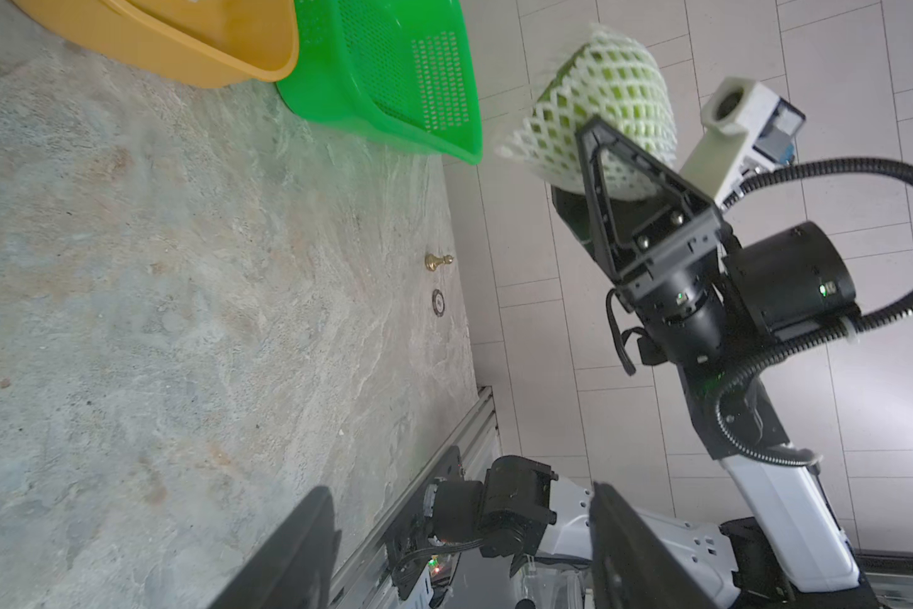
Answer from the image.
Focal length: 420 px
**I'd like to know the vertical offset, gripper frame, from my fingers' line to the yellow tray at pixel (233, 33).**
up: 0.086 meters

**Would lining up on the yellow tray mean heading right?**
no

**how far do I still have to push forward to be even with the yellow tray**
0.282 meters

